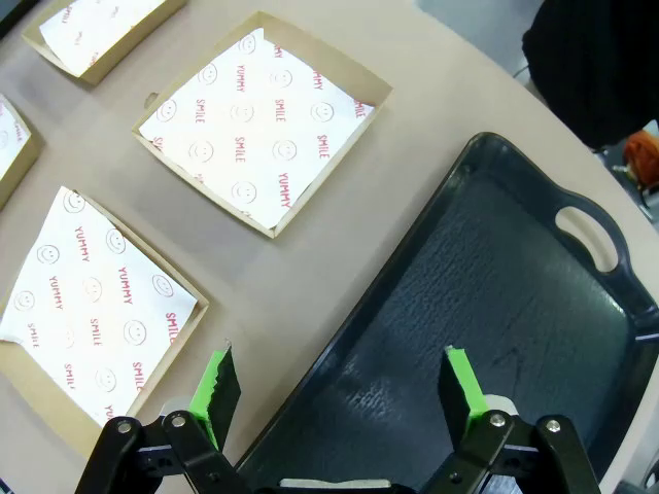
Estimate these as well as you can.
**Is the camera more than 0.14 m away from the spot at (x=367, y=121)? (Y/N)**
Y

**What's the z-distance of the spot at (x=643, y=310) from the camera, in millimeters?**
277 mm

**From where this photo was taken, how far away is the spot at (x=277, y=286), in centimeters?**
24.5 cm

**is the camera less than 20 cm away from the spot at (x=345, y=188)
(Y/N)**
N

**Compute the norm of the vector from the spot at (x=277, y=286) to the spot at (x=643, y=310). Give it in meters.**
0.346 m

